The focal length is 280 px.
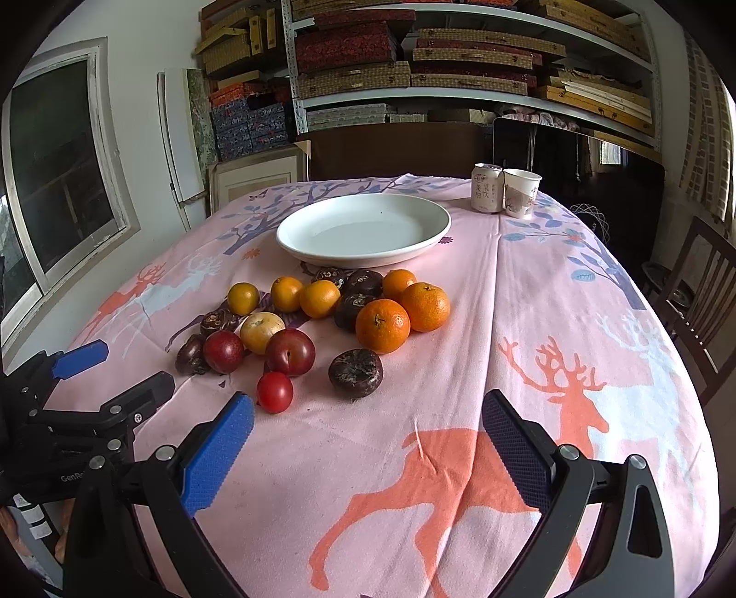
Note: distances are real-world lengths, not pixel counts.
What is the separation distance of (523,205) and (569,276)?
207 mm

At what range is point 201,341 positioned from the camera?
23.1 centimetres

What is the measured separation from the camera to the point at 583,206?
3.107 ft

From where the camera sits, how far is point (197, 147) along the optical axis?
47.62 inches

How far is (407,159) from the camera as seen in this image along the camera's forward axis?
45.05 inches

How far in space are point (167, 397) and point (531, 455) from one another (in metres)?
0.177

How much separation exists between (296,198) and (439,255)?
42.5 cm

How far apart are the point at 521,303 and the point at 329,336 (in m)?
0.201

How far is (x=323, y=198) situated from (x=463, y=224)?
0.336 m

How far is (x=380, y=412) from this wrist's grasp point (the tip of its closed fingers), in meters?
0.073

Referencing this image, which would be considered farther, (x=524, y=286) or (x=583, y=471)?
(x=524, y=286)

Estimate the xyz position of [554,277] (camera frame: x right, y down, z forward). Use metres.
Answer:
(0.227, -0.045, 0.295)

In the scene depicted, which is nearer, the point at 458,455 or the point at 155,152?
the point at 458,455

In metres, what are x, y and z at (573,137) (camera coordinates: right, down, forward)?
(0.866, -0.750, 0.790)

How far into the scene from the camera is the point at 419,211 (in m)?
0.448

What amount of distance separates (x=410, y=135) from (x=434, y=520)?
1.328m

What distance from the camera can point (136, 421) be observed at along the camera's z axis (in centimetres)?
9.8

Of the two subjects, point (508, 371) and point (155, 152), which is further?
point (155, 152)

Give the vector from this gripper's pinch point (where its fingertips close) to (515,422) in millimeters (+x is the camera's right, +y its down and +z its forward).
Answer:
(47, 0, -49)

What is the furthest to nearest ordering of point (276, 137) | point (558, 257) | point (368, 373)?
point (276, 137)
point (558, 257)
point (368, 373)

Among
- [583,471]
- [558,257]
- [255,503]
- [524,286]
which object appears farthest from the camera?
[558,257]

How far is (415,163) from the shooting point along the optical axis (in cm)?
114.3

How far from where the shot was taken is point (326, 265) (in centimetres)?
33.1

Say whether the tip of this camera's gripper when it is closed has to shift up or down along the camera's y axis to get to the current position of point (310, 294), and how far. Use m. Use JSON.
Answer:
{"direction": "up", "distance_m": 0.055}

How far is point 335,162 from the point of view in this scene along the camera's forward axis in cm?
122.3

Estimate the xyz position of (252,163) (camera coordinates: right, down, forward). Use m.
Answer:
(-0.617, -0.794, 1.250)

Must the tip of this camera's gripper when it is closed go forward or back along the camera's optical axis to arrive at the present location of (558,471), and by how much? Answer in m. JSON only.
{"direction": "back", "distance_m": 0.072}
